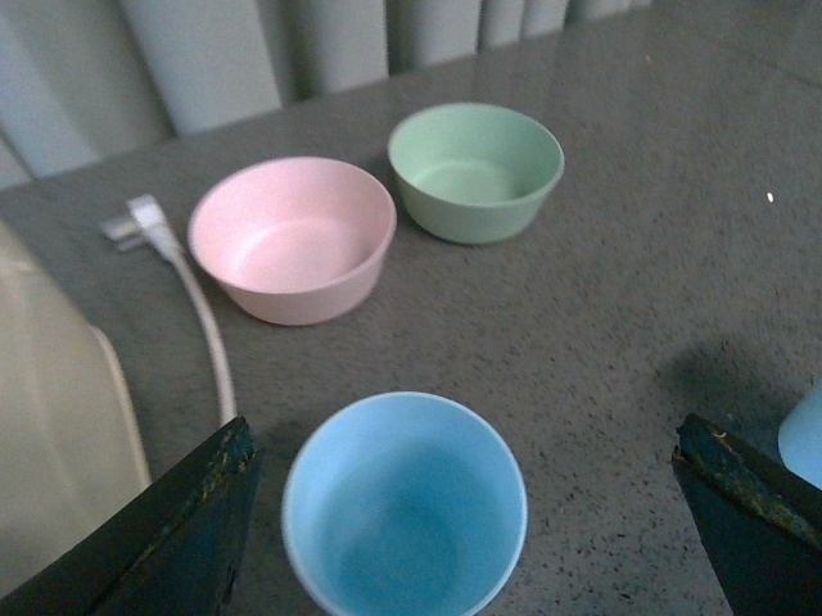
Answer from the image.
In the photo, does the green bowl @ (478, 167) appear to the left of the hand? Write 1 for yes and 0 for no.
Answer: 0
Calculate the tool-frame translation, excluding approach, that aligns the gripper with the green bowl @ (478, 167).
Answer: right by 45 mm, down by 31 mm
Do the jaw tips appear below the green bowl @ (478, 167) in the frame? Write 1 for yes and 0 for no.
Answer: 1
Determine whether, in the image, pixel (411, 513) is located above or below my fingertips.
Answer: below
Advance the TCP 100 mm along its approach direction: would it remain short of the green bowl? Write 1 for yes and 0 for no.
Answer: 1
